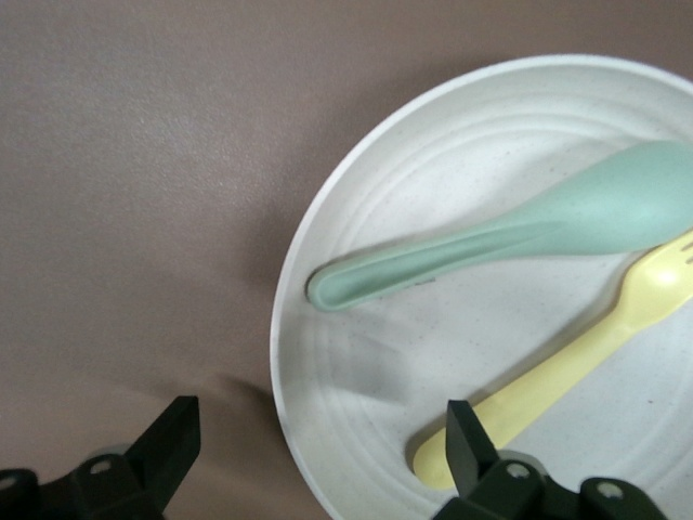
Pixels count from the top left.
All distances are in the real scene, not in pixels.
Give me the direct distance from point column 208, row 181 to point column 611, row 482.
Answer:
Around 15.5 cm
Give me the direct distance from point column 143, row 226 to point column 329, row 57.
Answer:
Around 9.6 cm
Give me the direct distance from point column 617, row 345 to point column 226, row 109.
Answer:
Around 17.7 cm
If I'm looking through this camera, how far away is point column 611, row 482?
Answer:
Around 9.7 cm
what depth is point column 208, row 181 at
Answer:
Around 16.0 cm
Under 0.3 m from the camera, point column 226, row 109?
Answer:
Yes
